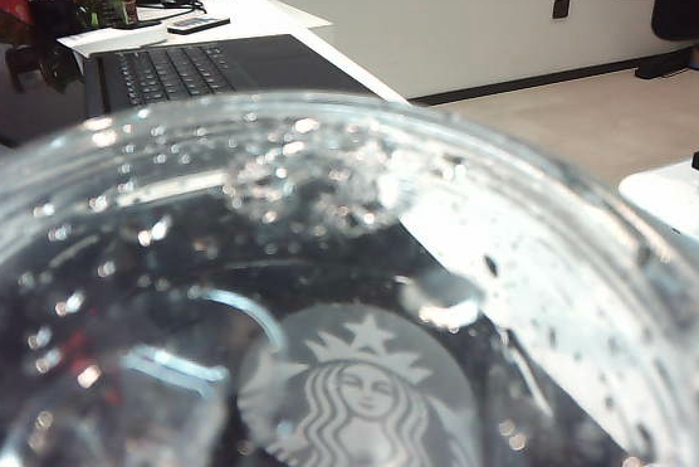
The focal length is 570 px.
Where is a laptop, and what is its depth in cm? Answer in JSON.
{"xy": [165, 73], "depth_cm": 53.0}
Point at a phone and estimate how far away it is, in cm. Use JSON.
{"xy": [199, 23], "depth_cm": 75.1}
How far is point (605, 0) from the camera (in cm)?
263.9
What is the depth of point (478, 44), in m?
2.442
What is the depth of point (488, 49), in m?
2.476
